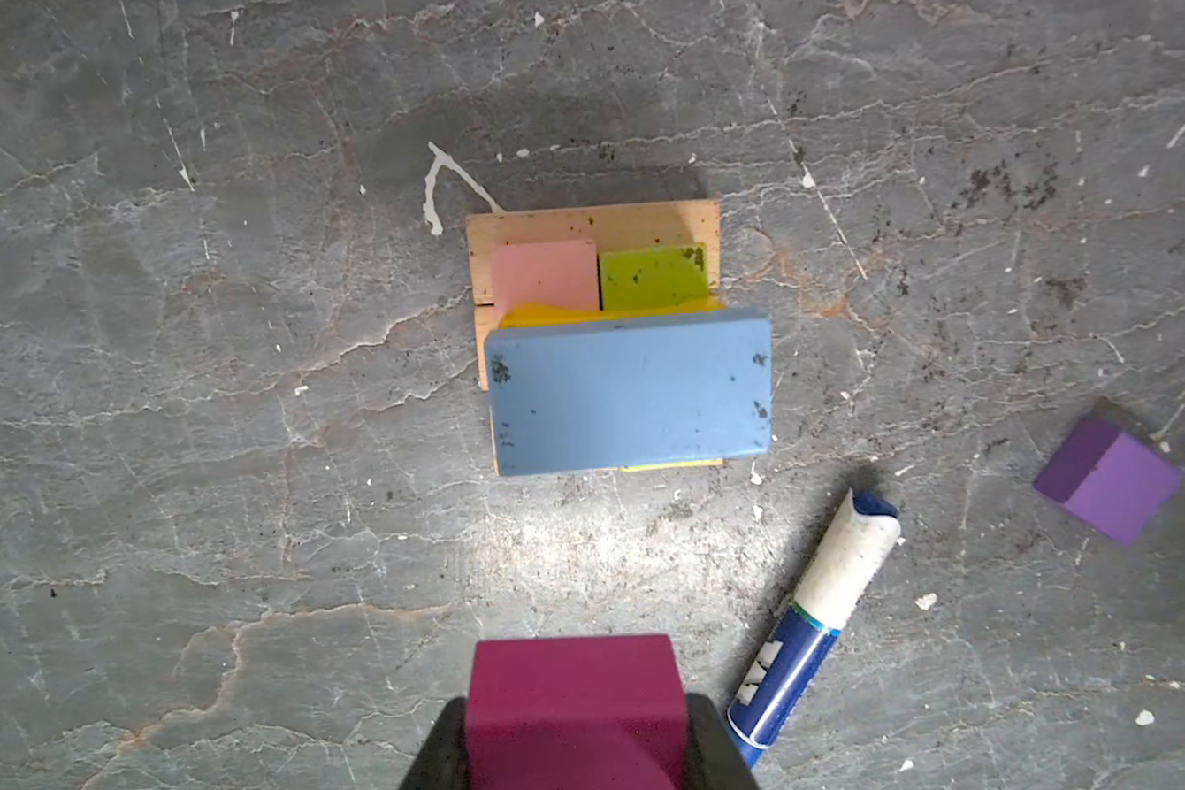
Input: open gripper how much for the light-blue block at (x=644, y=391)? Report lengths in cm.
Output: Roughly 2.9 cm.
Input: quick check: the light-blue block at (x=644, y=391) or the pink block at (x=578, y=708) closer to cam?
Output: The pink block, I think.
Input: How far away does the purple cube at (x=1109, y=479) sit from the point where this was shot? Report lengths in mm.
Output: Around 200 mm.
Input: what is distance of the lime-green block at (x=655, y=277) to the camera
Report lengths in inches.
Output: It's about 6.5 in away.
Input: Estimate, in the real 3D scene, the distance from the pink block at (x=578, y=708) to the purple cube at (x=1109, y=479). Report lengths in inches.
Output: Straight line: 8.5 in.
